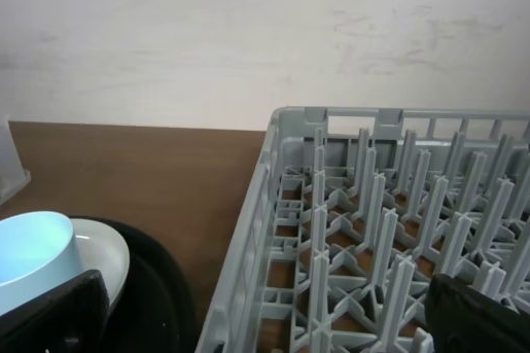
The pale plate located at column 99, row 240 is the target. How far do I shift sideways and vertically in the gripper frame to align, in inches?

It's 7.1 in to the left and 5.9 in down.

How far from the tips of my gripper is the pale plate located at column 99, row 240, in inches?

Around 12.6 in, I'd say.

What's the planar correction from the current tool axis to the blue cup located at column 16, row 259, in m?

The sideways and vertical offset from the gripper's axis to the blue cup located at column 16, row 259 is 0.202 m to the left and 0.109 m down.

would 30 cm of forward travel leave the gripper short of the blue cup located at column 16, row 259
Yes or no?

no

